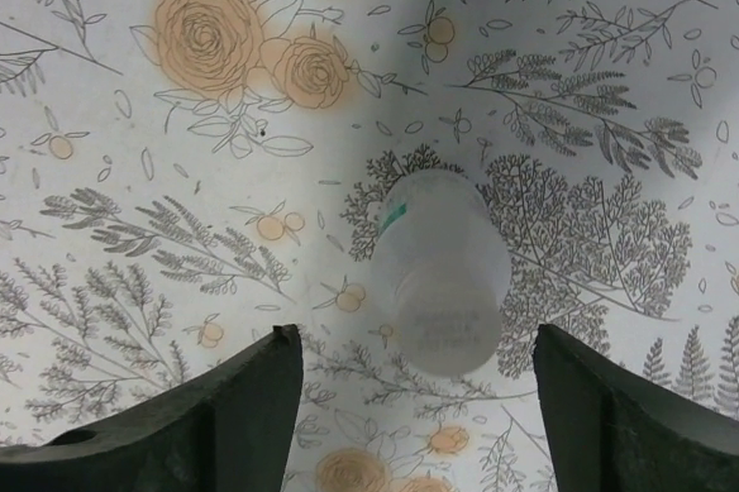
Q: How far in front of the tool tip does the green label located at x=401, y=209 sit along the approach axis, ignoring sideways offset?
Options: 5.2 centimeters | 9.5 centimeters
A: 5.2 centimeters
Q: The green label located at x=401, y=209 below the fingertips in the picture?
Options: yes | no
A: no
